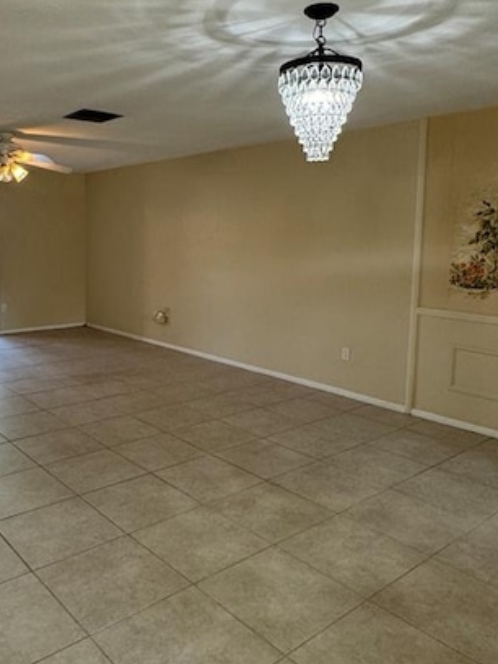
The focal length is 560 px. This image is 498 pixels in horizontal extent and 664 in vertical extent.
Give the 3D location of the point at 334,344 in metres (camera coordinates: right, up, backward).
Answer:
(0.75, -0.08, -5.44)

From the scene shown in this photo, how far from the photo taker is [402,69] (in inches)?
124

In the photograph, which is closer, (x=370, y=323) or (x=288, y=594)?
(x=288, y=594)

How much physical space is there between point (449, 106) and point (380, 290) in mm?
1567

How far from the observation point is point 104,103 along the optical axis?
147 inches

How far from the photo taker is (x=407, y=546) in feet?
9.76

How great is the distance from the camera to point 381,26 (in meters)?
2.49

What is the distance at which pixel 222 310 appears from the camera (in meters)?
6.39

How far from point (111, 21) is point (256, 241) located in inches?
146

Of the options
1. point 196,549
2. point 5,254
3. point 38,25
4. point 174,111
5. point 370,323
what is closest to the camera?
point 38,25

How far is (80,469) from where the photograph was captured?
350cm

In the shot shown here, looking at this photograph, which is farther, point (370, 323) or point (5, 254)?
point (5, 254)

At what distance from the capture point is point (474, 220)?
4422mm

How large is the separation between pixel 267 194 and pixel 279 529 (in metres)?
3.64

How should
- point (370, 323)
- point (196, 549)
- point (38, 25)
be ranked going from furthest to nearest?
point (370, 323), point (196, 549), point (38, 25)

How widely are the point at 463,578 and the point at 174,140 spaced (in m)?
4.27

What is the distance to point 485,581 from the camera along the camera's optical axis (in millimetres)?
2752

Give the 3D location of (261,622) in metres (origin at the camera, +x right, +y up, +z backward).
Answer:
(0.02, -1.13, -2.32)

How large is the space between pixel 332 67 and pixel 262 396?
353cm

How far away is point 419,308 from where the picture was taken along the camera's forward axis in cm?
482

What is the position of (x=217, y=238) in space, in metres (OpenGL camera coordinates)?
(-0.40, 1.09, -6.30)

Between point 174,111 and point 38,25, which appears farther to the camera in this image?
point 174,111

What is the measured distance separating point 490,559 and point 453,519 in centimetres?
35
